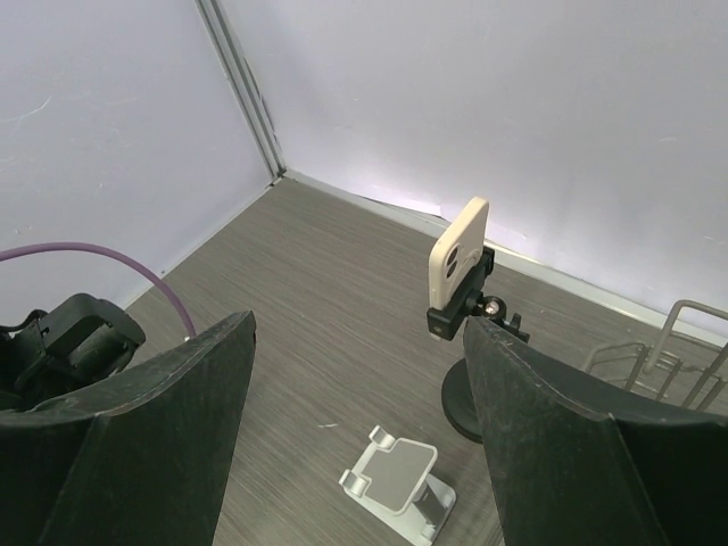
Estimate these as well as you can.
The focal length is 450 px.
Query: Robot, how far are your fingertips from the black round-based pole stand located at (458, 404)?
1) 8.9 cm
2) 4.2 cm
3) 39.7 cm
4) 18.8 cm
Result: 3)
Query: Along the gripper's forward direction, how far do the fingertips have left to the white phone stand located at (390, 480)?
1) 5.0 cm
2) 1.6 cm
3) 2.9 cm
Result: 3)
Query: Test item: indicate whether the white phone stand located at (390, 480) is located left or right of the gripper.
1) left
2) right
Result: 2)
